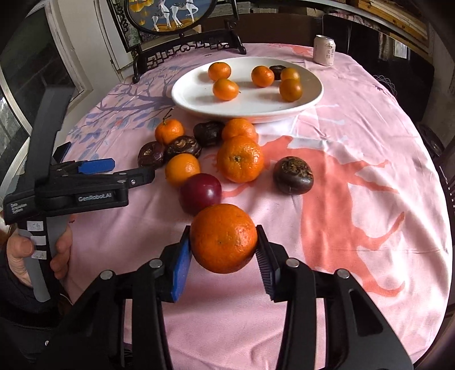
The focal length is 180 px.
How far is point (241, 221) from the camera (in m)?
0.102
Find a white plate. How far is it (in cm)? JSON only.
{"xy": [258, 104], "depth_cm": 24.4}
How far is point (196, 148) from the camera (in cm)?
19.6
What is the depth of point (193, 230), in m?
0.103
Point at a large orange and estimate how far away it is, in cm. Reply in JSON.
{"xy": [223, 235], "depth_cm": 9.5}
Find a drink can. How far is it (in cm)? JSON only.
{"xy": [323, 53], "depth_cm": 32.2}
